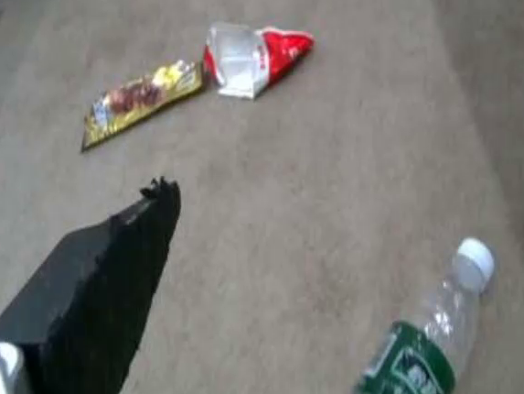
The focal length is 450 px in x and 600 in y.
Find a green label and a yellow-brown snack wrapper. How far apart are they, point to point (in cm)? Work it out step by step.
Green label: at (410, 377), depth ≈ 31.3 cm
Yellow-brown snack wrapper: at (135, 100), depth ≈ 68.4 cm
Difference across the image ≈ 41.0 cm
Depth difference = 68.4 − 31.3 = 37.1 cm
Distance = √(difference across the image² + depth difference²) = √(41.0² + 37.1²) = 55.3 cm
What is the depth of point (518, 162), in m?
0.461
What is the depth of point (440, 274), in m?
0.418
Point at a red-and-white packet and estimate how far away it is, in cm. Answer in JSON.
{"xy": [245, 59], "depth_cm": 63.5}
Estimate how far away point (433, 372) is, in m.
0.318
